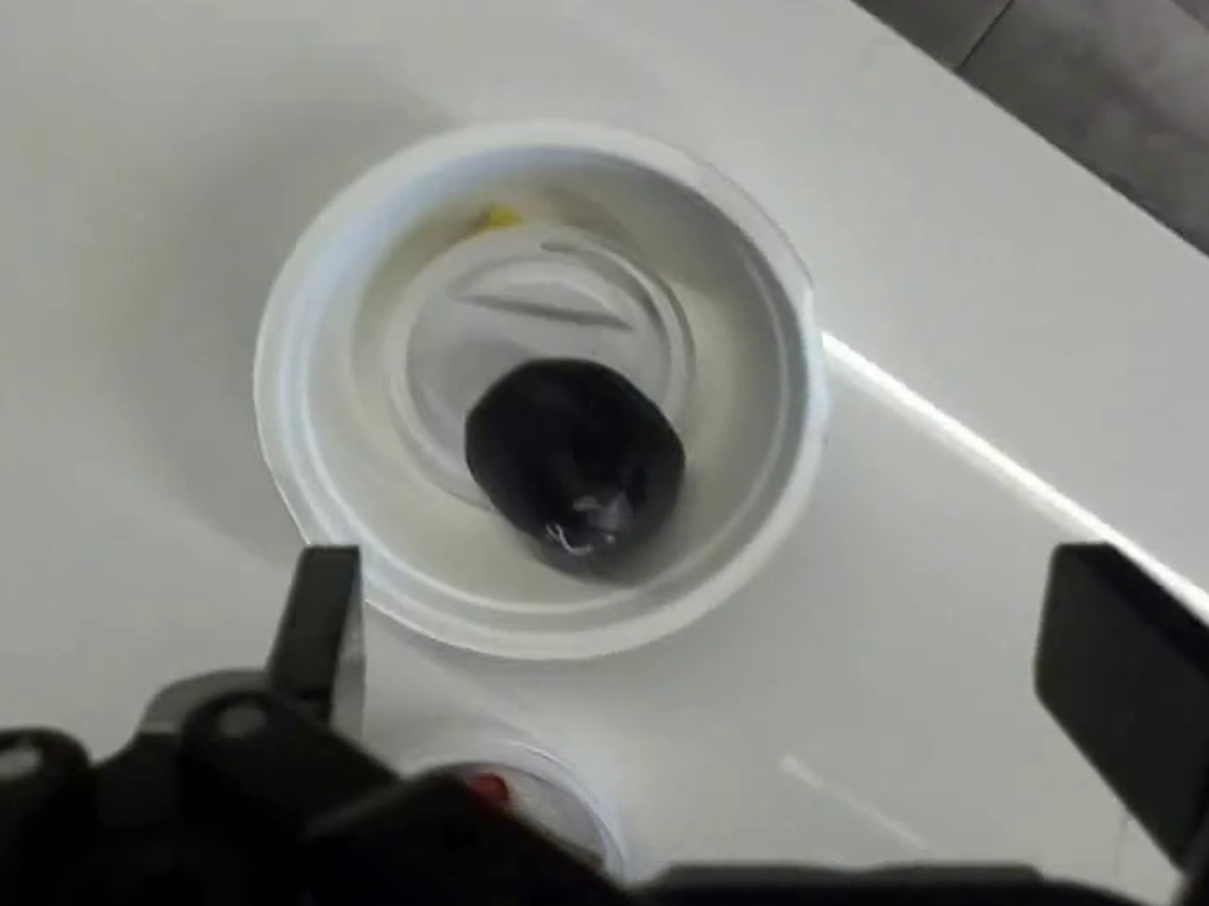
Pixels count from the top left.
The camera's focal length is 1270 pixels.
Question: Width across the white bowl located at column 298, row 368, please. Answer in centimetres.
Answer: 15.4 centimeters.

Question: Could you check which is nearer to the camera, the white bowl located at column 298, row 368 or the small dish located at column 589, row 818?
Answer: The white bowl.

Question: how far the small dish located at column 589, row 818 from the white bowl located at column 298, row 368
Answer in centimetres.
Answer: 18.7 centimeters.

